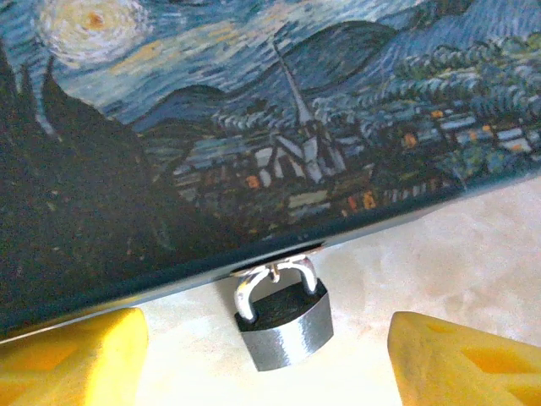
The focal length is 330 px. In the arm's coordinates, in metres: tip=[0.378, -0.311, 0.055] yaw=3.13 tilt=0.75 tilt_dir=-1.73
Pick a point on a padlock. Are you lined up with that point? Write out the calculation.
Padlock: at (286, 326)
Going straight down, the gripper lands at: (262, 324)
Offset right in the picture ≈ 0.008 m
Offset up in the picture ≈ -0.001 m
Picture right, in the arm's axes = (cos(yaw), sin(yaw)) = (cos(3.13), sin(3.13)) = (-1.000, 0.012)
Picture up, in the arm's axes = (-sin(yaw), cos(yaw)) = (-0.012, -1.000)
Move = offset right × picture right + offset up × picture up = 0.008 × (-1.000, 0.012) + (-0.001) × (-0.012, -1.000) = (-0.008, 0.001) m
New position = tip + move = (0.378, -0.311) + (-0.008, 0.001) = (0.370, -0.310) m
Length of the move = √((-0.008)² + 0.001²) = 0.008 m
Lined up (within 0.02 m)? 0.008 < 0.02, so yes
